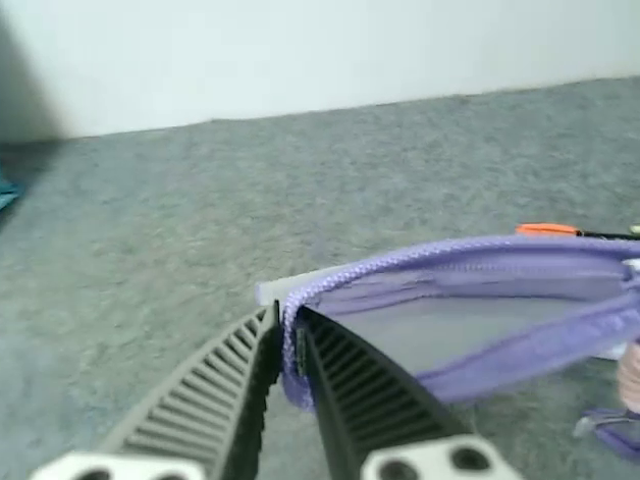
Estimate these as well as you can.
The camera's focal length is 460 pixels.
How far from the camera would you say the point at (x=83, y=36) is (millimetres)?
Approx. 447 mm.
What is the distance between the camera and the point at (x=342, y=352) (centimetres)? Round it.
Approx. 11 cm.
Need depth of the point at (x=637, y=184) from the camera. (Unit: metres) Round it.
Approx. 0.39 m.
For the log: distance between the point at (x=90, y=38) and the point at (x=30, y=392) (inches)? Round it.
Approx. 13 in.
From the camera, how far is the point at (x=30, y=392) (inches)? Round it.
Approx. 12 in.
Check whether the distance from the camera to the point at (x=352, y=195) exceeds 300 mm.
Yes.
